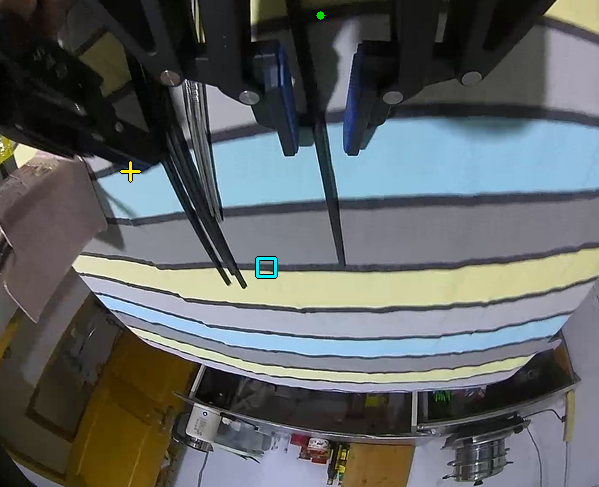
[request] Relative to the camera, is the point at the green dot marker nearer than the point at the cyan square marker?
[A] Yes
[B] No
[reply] A
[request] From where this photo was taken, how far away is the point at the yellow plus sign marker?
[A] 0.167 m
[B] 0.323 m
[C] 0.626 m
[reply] A
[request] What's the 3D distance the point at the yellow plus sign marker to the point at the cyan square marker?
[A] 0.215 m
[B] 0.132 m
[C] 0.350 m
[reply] B
